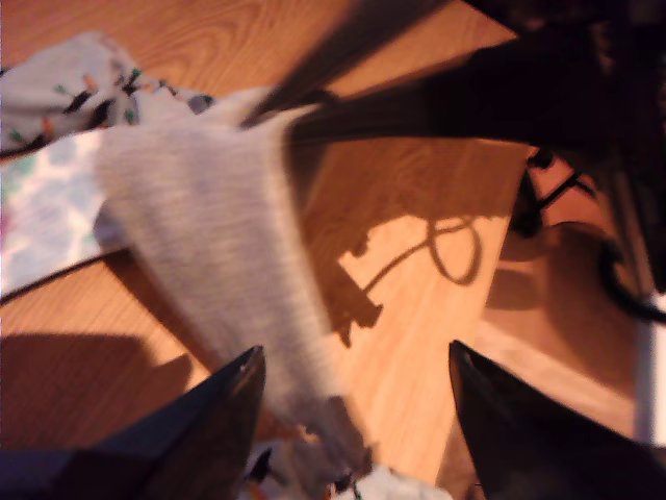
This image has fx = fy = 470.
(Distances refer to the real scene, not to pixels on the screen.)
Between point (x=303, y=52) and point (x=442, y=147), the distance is 14.6 cm.
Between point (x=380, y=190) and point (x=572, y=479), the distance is 29.6 cm.
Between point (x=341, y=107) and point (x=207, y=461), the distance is 8.2 cm.
